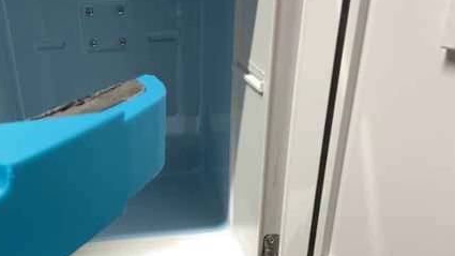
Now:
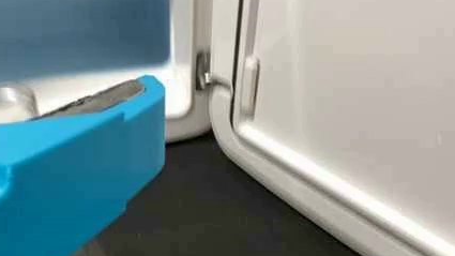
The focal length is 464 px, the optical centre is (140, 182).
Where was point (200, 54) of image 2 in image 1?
[268, 237]
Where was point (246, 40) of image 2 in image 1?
[323, 242]
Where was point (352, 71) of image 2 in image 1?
out of view
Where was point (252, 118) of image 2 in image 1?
out of view
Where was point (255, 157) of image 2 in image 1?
out of view
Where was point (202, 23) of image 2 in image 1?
[272, 211]
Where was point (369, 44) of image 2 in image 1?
out of view
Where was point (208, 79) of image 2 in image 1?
out of view
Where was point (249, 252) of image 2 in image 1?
out of view
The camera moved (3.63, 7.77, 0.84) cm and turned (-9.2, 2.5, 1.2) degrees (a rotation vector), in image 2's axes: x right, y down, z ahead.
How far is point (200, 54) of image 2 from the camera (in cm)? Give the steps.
Match in image 1: (268, 237)
Lens distortion: small
Without the rotation = (268, 237) rotated by (9.2, -2.5, -1.2) degrees = (246, 160)
Disparity in y = 160 - 54 = 106 px
Pixels from centre = 160 - 182 = -22 px
Depth = (focal length · move down - pixels from centre · move ahead) / disparity = (464 · 7.77 - (-22) · 0.84) / 106 = (3605.28 - (-18.48)) / 106 = 3623.76 / 106 = 34.2 cm
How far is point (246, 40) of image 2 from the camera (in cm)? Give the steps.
Match in image 1: (323, 242)
Lens distortion: small
Without the rotation = (323, 242) rotated by (9.2, -2.5, -1.2) degrees = (299, 163)
Disparity in y = 163 - 40 = 123 px
Pixels from centre = 163 - 182 = -19 px
Depth = (focal length · move down - pixels from centre · move ahead) / disparity = (464 · 7.77 - (-19) · 0.84) / 123 = (3605.28 - (-15.96)) / 123 = 3621.24 / 123 = 29.4 cm
